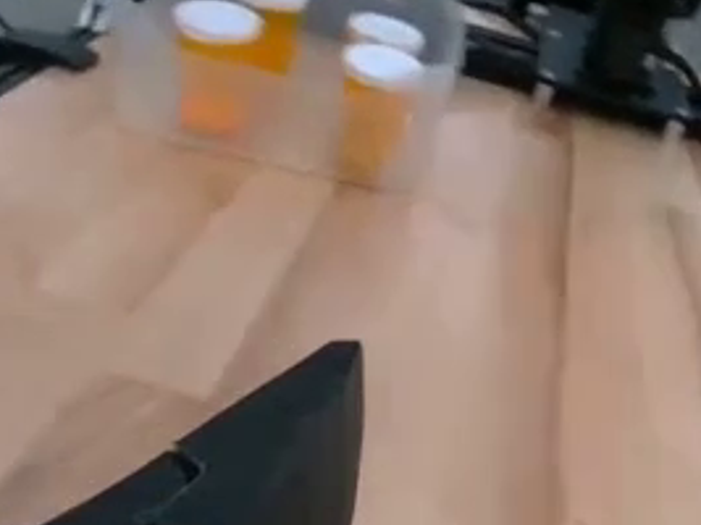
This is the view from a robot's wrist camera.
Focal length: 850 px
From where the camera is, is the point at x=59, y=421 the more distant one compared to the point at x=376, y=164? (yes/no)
No.
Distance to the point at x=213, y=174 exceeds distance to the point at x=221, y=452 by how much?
40.6 cm.
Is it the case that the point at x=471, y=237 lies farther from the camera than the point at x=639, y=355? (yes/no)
Yes.
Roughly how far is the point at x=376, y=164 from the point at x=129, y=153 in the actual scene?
13.4 cm.
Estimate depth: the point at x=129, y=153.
48.5 cm.
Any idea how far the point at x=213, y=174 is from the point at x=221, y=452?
41.5 cm.
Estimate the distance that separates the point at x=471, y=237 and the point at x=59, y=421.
23.6 cm.
